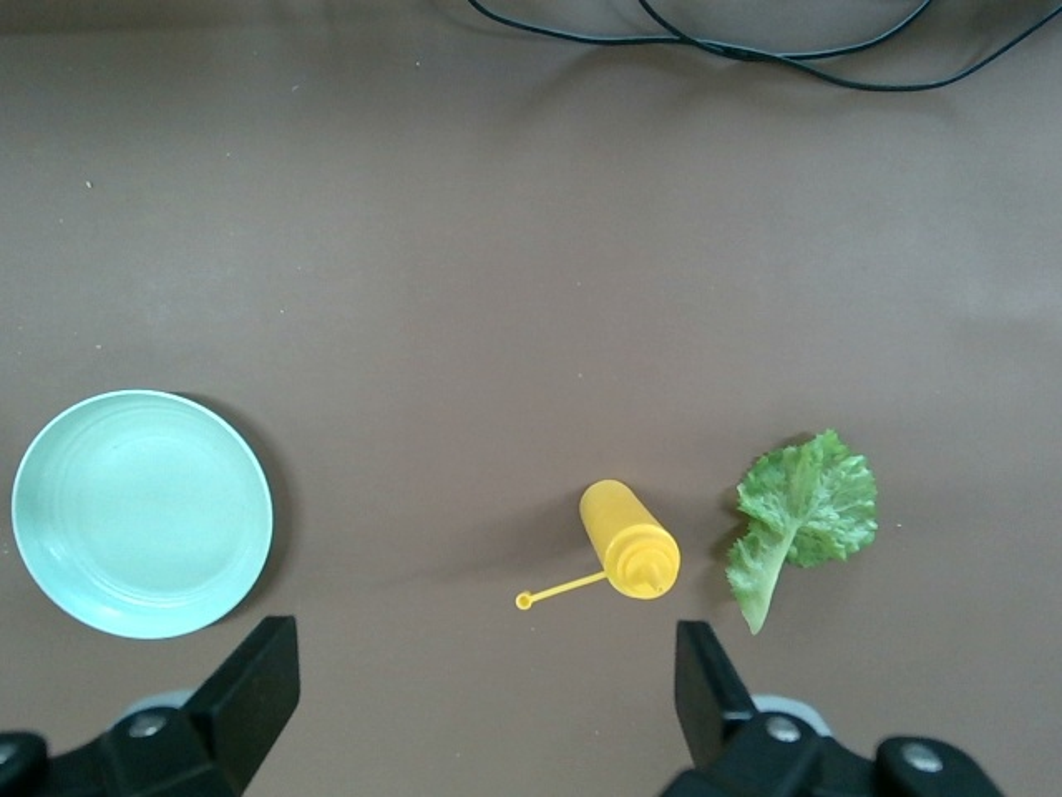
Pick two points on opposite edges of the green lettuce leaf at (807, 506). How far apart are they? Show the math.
Physical size: about 14.9 cm
Edge pixels: (727, 570), (864, 461)
Apparent size = sqrt((864 - 727)^2 + (570 - 461)^2) = 175 px
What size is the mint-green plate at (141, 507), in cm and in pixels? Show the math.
Physical size: about 19.9 cm
Edge pixels: (12, 514), (271, 514)
Apparent size = 271 - 12 = 259 px
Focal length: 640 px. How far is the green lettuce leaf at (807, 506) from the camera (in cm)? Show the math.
Distance from the camera = focal length * physical size / apparent size = 640 * 14.9 / 175 = 54.5 cm
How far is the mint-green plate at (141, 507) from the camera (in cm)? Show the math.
Distance from the camera = focal length * physical size / apparent size = 640 * 19.9 / 259 = 49.2 cm
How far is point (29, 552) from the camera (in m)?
0.504
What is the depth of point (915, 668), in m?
0.565
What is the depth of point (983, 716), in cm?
57.1
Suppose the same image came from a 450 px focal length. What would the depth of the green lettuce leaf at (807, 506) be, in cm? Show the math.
Distance from the camera = focal length * physical size / apparent size = 450 * 14.9 / 175 = 38.3 cm
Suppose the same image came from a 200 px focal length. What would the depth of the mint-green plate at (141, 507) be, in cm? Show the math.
Distance from the camera = focal length * physical size / apparent size = 200 * 19.9 / 259 = 15.4 cm
